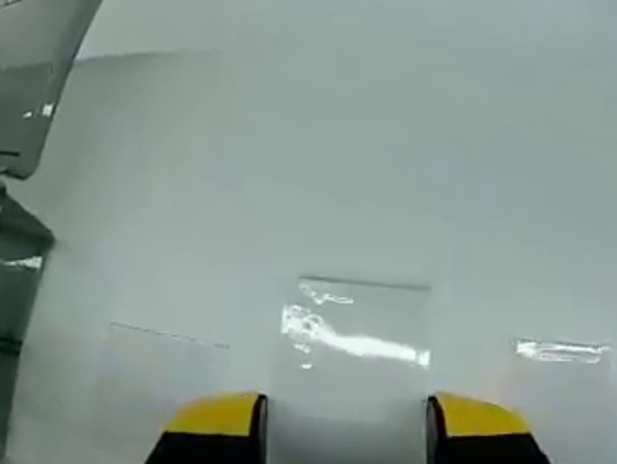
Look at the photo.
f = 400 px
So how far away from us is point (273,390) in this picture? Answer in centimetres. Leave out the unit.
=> 12.7
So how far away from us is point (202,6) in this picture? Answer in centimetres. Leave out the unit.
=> 21.8
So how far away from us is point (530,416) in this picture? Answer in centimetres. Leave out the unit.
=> 11.3
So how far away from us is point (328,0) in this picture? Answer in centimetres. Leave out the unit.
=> 20.9
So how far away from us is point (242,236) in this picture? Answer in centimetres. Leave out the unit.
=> 15.0
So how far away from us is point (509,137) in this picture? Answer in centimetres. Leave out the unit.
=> 16.0
